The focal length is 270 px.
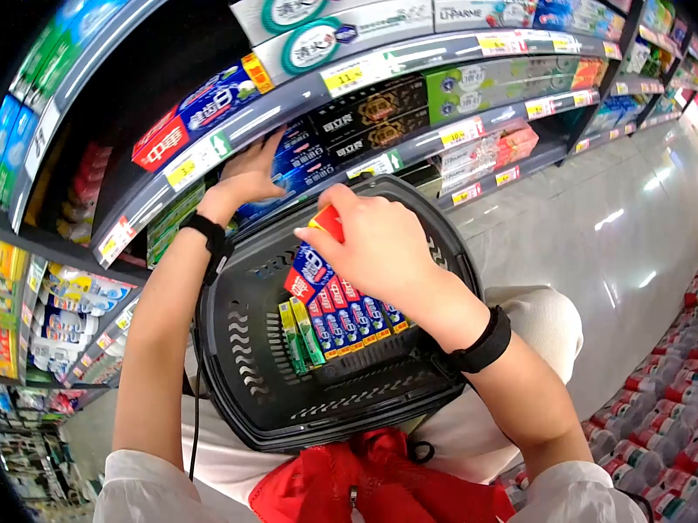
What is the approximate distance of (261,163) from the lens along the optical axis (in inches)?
14.08

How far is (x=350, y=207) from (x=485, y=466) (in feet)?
1.169

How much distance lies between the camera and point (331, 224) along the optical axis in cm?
22.3

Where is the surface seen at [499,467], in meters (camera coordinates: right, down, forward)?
(0.200, 0.276, 0.239)

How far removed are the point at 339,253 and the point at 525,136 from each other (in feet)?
2.276

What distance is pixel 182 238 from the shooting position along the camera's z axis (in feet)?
0.834

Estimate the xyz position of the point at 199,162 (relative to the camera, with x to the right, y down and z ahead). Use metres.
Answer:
(-0.186, -0.125, 0.281)

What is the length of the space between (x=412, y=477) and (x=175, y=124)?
51.6 centimetres

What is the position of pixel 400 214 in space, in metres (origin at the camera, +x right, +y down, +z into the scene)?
(0.041, -0.038, 0.212)

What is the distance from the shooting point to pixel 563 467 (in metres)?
0.117

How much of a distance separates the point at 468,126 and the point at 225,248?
0.462m

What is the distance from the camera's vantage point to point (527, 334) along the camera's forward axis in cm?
22.2

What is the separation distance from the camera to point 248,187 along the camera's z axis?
1.090 ft

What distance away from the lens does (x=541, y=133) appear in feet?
2.065

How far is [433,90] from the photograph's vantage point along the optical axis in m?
0.349

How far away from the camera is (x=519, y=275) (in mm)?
669
